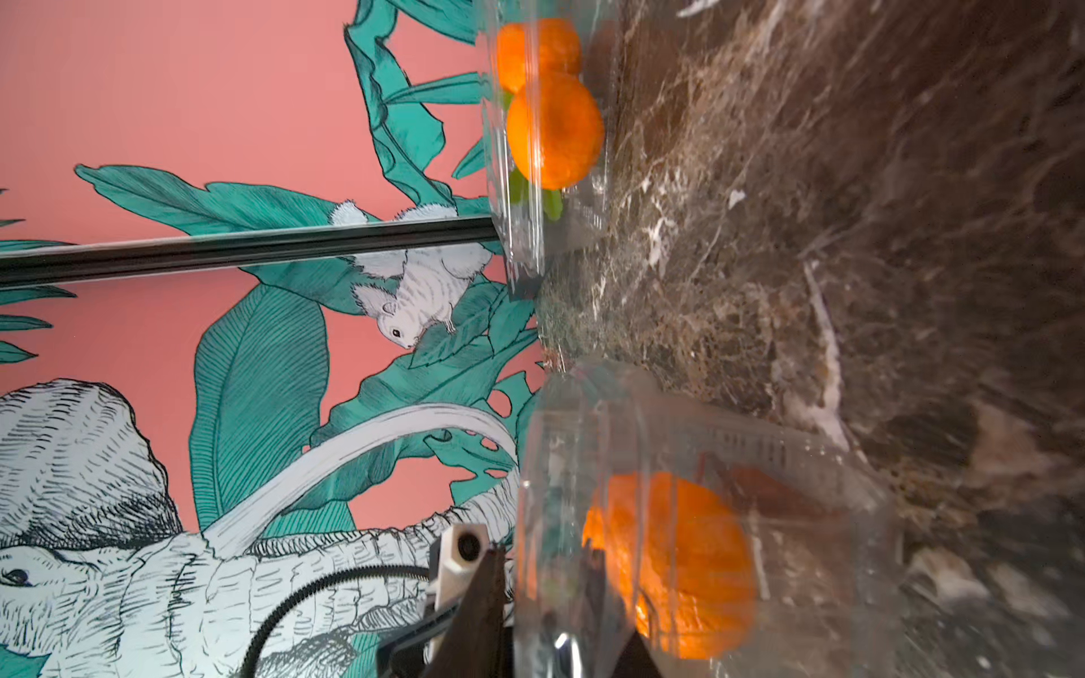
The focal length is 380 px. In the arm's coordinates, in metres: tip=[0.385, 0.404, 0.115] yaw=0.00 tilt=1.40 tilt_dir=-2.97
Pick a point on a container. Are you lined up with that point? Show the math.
Container: pixel (811, 507)
Going straight down, the gripper lands at: (875, 503)
Offset right in the image ≈ -0.010 m
Offset up in the image ≈ -0.017 m
Image right, in the arm's axes = (cos(yaw), sin(yaw)) = (cos(0.00), sin(0.00)) = (1.000, 0.000)
Image up, in the arm's axes = (-sin(yaw), cos(yaw)) = (0.000, 1.000)
Move = offset right × image right + offset up × image up = -0.010 × (1.000, 0.000) + (-0.017) × (0.000, 1.000) = (-0.010, -0.017) m
Goal = tip + move = (0.385, 0.404) + (-0.010, -0.017) = (0.375, 0.387) m
Distance to move = √((-0.010)² + (-0.017)²) = 0.01972 m
Lined up (within 0.02 m)? 0.01972 < 0.02, so yes
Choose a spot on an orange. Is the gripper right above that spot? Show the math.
Orange: pixel (567, 121)
Going straight down, the gripper lands at: (875, 503)
Offset right in the image ≈ -0.207 m
Offset up in the image ≈ 0.064 m
Image right, in the arm's axes = (cos(yaw), sin(yaw)) = (cos(0.00), sin(0.00)) = (1.000, 0.000)
Image up, in the arm's axes = (-sin(yaw), cos(yaw)) = (0.000, 1.000)
Move = offset right × image right + offset up × image up = -0.207 × (1.000, 0.000) + 0.064 × (0.000, 1.000) = (-0.207, 0.064) m
Goal = tip + move = (0.385, 0.404) + (-0.207, 0.064) = (0.178, 0.468) m
Distance to move = √((-0.207)² + 0.064²) = 0.217 m
Lined up (within 0.02 m)? 0.217 ≥ 0.02, so no
